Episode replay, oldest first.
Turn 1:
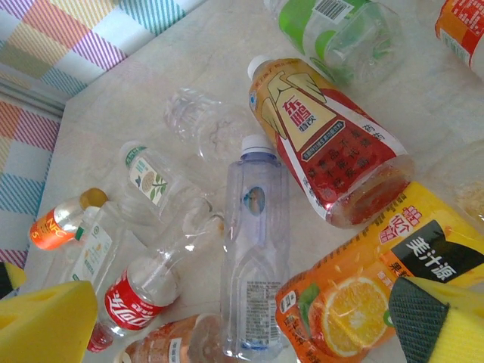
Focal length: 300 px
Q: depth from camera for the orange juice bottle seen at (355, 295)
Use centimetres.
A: 16.7 centimeters.
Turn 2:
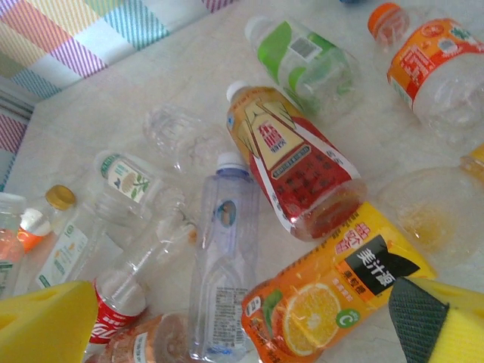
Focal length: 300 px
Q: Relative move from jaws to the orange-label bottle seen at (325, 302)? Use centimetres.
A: Right by 5.3 centimeters / down by 7.8 centimeters / forward by 6.6 centimeters.
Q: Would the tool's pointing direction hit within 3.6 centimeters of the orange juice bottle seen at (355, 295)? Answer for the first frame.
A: Nope.
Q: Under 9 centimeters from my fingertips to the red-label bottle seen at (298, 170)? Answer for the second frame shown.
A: Nope.
